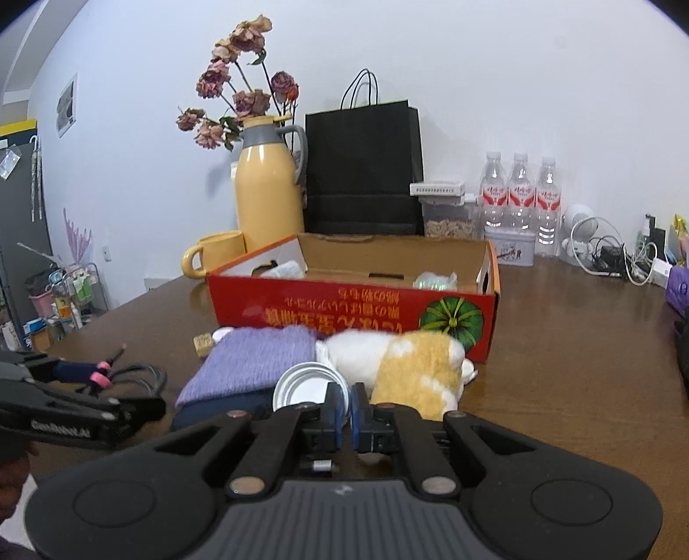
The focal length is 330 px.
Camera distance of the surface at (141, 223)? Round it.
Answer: around 1.20 m
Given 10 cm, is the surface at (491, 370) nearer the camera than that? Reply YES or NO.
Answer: NO
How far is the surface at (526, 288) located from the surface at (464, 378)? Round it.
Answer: around 0.29 m
